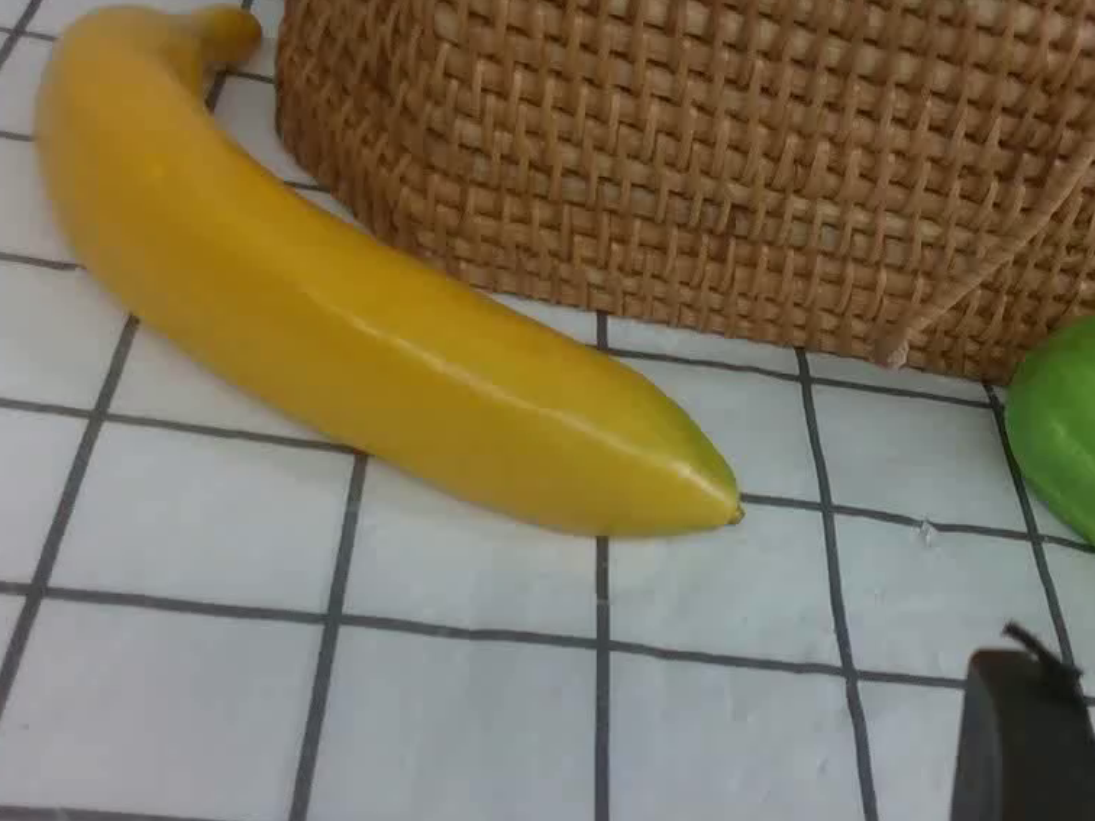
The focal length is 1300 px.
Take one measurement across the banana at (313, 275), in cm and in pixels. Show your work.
Physical size: about 16.0 cm
Edges: (58, 41), (597, 535)
Size in the image = sqrt((597 - 58)^2 + (535 - 41)^2) = 731 px
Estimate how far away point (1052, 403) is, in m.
0.285
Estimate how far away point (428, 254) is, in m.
0.290
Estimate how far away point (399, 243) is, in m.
0.293
